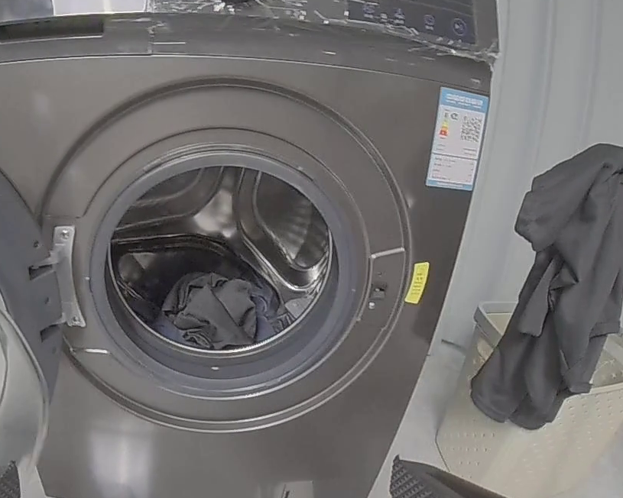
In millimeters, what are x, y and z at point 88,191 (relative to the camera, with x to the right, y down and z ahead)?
(-237, -66, 380)

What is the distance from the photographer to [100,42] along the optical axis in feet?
1.051

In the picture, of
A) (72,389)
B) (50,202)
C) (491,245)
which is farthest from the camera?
(491,245)

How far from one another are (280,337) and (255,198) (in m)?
0.267

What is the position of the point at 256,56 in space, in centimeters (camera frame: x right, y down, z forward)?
(-4.6, -18.9, 36.6)

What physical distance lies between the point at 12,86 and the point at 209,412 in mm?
479

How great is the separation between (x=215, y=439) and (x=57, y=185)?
413 millimetres

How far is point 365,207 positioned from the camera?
0.464 metres

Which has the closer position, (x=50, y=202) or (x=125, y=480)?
(x=50, y=202)

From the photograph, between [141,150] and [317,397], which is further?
[317,397]

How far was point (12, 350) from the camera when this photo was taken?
258mm

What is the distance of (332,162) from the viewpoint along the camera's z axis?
43.5 centimetres

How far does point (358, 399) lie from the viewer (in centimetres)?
56.0

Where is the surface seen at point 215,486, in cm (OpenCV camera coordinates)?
(-13.8, 38.8, 57.0)

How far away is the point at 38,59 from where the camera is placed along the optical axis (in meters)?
0.310

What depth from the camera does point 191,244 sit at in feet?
2.392

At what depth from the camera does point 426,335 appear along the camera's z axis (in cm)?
54.5

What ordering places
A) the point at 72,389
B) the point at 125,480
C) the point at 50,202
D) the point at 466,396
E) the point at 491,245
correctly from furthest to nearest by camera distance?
the point at 491,245 > the point at 466,396 > the point at 125,480 > the point at 72,389 > the point at 50,202

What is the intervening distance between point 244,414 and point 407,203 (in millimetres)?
352

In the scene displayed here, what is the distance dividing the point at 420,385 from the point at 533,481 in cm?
42.7

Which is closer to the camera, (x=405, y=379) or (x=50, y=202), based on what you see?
(x=50, y=202)

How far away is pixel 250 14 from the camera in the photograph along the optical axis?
0.343 meters

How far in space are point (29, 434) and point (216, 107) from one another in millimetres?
359
